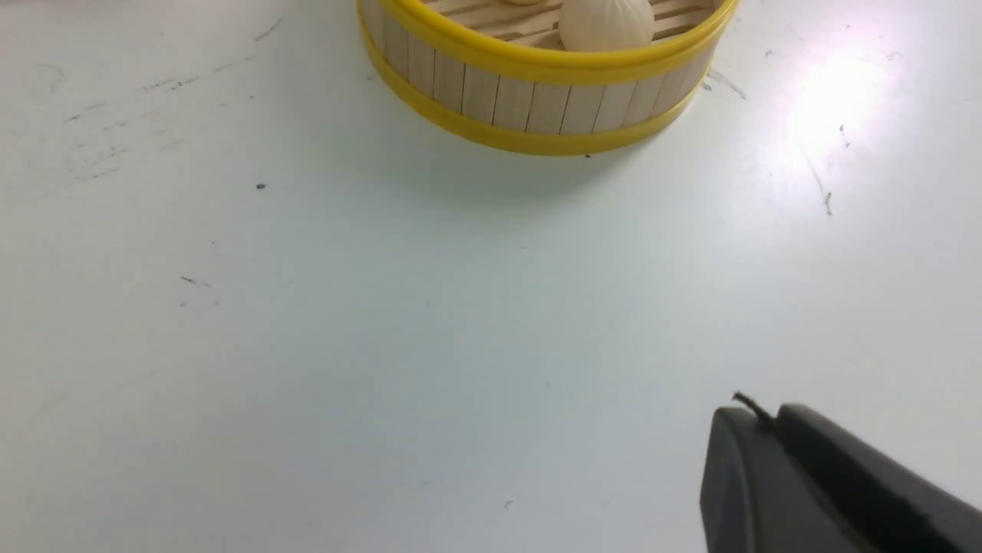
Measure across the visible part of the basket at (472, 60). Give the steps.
Physical size ≈ 18.3 cm
Edge pixels: (382, 77), (703, 77)
Size in pixels = 703 - 382 = 321 px
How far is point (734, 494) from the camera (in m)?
0.101
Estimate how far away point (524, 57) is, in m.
0.338
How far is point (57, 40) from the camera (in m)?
0.391
